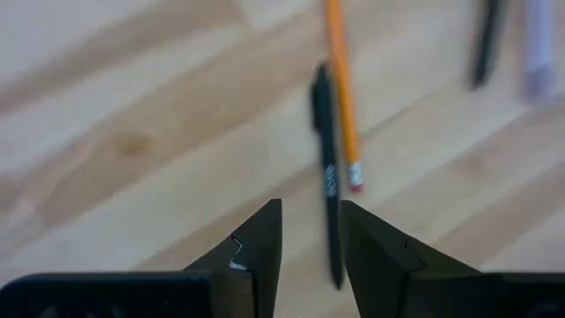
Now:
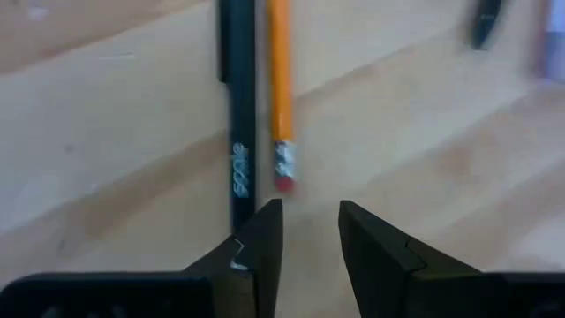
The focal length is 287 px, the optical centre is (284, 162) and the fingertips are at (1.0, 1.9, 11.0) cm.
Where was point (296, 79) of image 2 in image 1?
[359, 122]
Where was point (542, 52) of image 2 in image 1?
[526, 86]
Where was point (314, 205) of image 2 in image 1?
[376, 200]
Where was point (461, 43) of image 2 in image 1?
[465, 87]
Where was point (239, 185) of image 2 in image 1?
[331, 189]
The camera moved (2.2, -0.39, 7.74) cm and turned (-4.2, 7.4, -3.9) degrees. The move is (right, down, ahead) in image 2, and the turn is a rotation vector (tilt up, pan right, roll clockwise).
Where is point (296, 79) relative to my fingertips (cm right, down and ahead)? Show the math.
Same point in image 1: (359, 122)
Lens distortion: small
With the camera's turn undone = (359, 122) rotated by (4.2, -7.4, 3.9) degrees = (324, 105)
Shift in x = 324 - 296 = 28 px
Pixels from centre = 324 - 284 = 40 px
Depth = (focal length * move right - pixels from centre * move ahead) / shift = (287 * 2.2 - 40 * 7.74) / 28 = (631.4 - 309.6) / 28 = 321.8 / 28 = 11.5 cm
Right of the camera = (x - centre x) * depth / focal length = (296 - 284) * 11.5 / 287 = 0.5 cm
Down from the camera = (y - centre y) * depth / focal length = (79 - 162) * 11.5 / 287 = -3.3 cm
From the fingertips = (right, down, depth) - fingertips = (0.5, -3.3, 11.5) - (1.0, 1.9, 11.0) = (-0.5, -5.2, 0.5) cm
Would closing now pinch that exact spot? no
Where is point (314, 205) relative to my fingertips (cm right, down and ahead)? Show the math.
Same point in image 1: (376, 200)
Lens distortion: small
With the camera's turn undone = (376, 200) rotated by (4.2, -7.4, 3.9) degrees = (334, 183)
Shift in y = 183 - 205 = -22 px
Pixels from centre = 183 - 162 = 21 px
Depth = (focal length * move down - pixels from centre * move ahead) / shift = (287 * (-0.39) - 21 * 7.74) / (-22) = (-111.93 - 162.54) / (-22) = -274.47 / (-22) = 12.5 cm
Right of the camera = (x - centre x) * depth / focal length = (314 - 284) * 12.5 / 287 = 1.3 cm
Down from the camera = (y - centre y) * depth / focal length = (205 - 162) * 12.5 / 287 = 1.9 cm
From the fingertips = (right, down, depth) - fingertips = (1.3, 1.9, 12.5) - (1.0, 1.9, 11.0) = (0.3, 0.0, 1.5) cm
Would closing now pinch that exact spot? maybe
